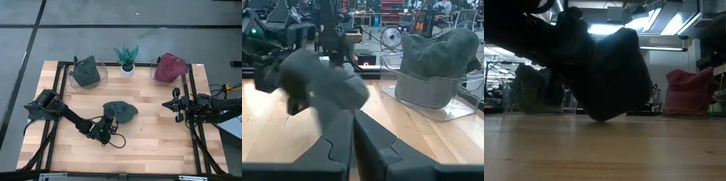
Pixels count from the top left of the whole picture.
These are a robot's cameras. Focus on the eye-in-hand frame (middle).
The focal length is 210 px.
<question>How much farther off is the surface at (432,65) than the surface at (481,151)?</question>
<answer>approx. 9.4cm</answer>
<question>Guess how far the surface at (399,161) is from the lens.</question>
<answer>approx. 6.3cm</answer>
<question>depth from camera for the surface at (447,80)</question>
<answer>approx. 52.9cm</answer>
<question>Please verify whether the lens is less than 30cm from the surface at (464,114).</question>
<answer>no</answer>
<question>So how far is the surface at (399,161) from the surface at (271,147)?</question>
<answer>approx. 38.6cm</answer>
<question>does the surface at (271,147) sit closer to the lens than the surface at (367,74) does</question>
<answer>yes</answer>
